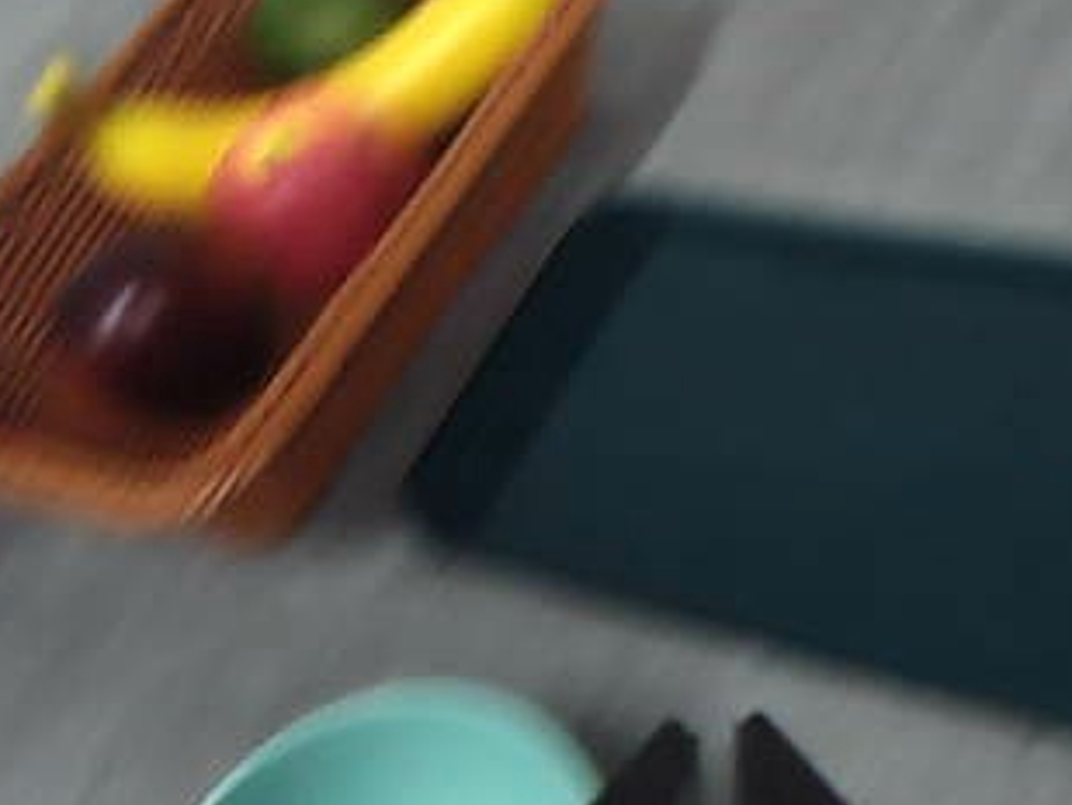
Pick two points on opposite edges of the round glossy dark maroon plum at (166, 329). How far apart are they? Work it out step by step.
Actual size ≈ 5.8 cm
Opposite edges: (122, 397), (216, 255)
Apparent size = √((216 − 122)² + (397 − 255)²) = 170 px
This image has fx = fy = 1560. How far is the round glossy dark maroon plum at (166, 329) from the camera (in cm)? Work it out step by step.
Depth = focal length × actual size / apparent size = 1560 × 5.8 / 170 = 53.2 cm
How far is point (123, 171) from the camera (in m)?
0.595
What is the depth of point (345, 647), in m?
0.484
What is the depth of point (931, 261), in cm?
51.4
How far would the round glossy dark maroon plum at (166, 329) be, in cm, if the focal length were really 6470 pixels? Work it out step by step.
Depth = focal length × actual size / apparent size = 6470 × 5.8 / 170 = 220.7 cm
